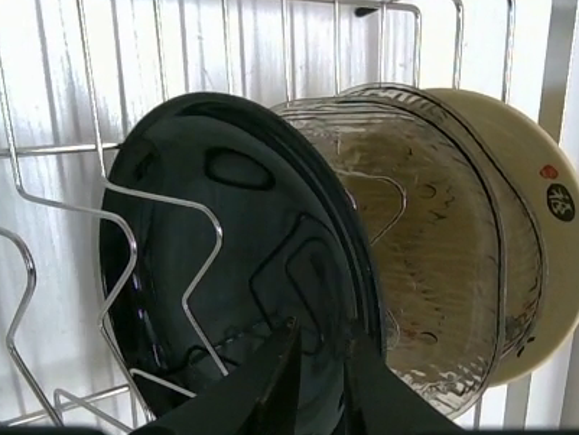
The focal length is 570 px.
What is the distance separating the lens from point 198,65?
27.9cm

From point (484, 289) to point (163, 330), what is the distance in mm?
141

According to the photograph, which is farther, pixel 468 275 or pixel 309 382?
pixel 468 275

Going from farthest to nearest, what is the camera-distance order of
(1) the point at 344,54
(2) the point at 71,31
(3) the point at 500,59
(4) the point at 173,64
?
(3) the point at 500,59, (1) the point at 344,54, (4) the point at 173,64, (2) the point at 71,31

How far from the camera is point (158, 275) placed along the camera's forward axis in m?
0.220

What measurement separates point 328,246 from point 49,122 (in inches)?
5.85

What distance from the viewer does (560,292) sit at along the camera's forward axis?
244 millimetres

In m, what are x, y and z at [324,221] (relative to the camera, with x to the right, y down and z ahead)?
(0.010, 0.001, 0.160)

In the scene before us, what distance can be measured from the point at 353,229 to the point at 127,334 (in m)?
0.119

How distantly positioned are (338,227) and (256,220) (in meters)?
0.034

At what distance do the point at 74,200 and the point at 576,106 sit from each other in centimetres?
40.4

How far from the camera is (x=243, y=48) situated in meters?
0.290

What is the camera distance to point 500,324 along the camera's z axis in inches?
9.89

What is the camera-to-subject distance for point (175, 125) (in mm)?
191

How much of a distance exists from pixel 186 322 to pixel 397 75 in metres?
0.209

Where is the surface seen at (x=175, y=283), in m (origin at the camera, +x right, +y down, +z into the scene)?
(-0.042, 0.025, 0.215)

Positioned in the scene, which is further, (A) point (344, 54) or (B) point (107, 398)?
(A) point (344, 54)

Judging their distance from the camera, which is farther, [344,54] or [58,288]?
[344,54]

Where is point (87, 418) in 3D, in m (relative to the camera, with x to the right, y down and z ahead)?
(-0.098, 0.098, 0.278)

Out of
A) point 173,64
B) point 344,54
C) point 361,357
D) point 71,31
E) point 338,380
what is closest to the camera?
point 361,357

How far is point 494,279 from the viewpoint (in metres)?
0.247

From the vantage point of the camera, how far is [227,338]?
0.201m

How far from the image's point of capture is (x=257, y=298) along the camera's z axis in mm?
187
